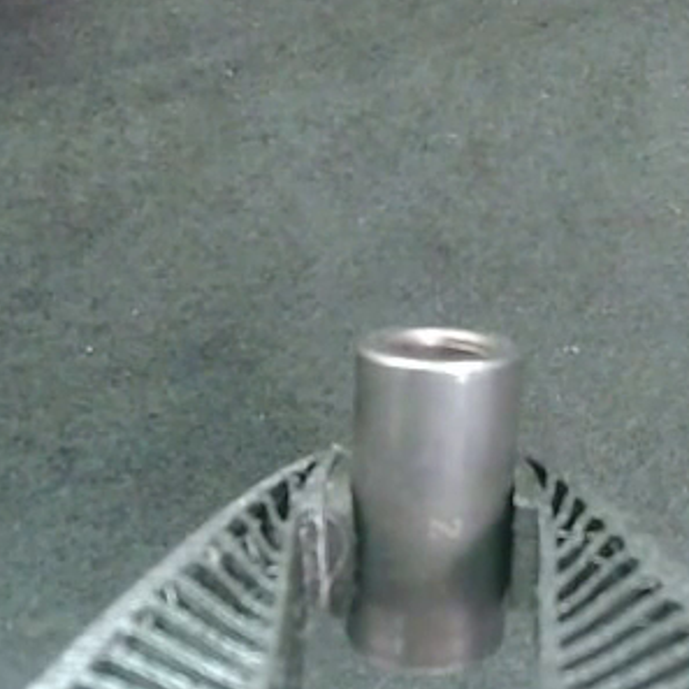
### Report the longest visible dimension of the dark cylindrical metal sleeve seen at (x=437, y=425).
A. 6 centimeters
B. 4 centimeters
B

### Ignore everything else; how wide is the dark cylindrical metal sleeve seen at (x=437, y=425)?
A. 6 centimeters
B. 2 centimeters
C. 3 centimeters
B

### Could you estimate how far the dark cylindrical metal sleeve seen at (x=437, y=425) is from the camera?
A. 39 centimeters
B. 21 centimeters
C. 12 centimeters
C

